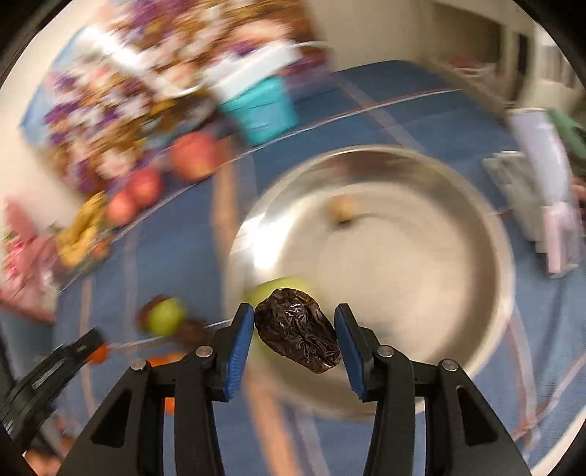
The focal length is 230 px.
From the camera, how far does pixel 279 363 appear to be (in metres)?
0.152

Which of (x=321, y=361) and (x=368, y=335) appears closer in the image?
(x=368, y=335)

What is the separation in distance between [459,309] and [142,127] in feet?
1.597

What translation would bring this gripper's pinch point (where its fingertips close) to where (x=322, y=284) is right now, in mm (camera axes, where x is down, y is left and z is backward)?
(-9, -24, -59)

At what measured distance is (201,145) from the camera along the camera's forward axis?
264mm

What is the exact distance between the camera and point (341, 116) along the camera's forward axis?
0.867 ft

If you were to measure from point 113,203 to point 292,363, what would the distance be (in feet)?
1.341

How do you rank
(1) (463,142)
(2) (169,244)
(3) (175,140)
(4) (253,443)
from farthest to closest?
(3) (175,140), (2) (169,244), (1) (463,142), (4) (253,443)

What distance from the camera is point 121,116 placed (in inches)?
9.68

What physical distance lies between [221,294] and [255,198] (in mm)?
111

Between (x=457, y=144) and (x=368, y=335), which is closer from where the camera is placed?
(x=368, y=335)

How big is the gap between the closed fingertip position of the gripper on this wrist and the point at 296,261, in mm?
79

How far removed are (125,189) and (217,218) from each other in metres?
0.258

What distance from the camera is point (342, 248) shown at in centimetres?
19.5

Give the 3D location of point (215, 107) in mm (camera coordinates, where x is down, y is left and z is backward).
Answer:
(-233, 124, -292)

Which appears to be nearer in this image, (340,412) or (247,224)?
(340,412)

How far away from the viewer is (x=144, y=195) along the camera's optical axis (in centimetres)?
30.8

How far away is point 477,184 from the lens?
165mm

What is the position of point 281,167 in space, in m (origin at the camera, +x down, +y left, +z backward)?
(-0.099, 0.012, -0.252)

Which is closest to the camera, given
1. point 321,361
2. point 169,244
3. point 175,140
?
point 321,361

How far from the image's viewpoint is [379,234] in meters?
0.187

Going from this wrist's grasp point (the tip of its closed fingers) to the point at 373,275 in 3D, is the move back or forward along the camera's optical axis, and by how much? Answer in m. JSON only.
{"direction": "forward", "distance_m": 0.047}

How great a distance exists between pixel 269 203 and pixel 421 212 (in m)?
0.141

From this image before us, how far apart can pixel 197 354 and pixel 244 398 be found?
0.439 ft

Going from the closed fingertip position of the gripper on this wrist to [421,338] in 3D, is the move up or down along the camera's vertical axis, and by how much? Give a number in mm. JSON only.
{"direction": "down", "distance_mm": 30}

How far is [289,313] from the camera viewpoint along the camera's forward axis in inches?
4.33

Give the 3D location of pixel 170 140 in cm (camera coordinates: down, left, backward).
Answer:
(-19.4, 21.2, -31.5)
